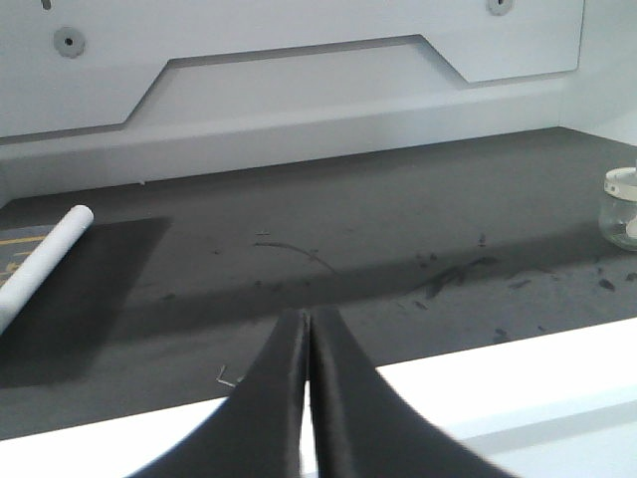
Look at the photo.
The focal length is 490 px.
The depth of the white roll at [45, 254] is 62 cm.
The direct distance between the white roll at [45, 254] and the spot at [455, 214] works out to 55 cm.
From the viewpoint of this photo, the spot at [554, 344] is 40 cm away.
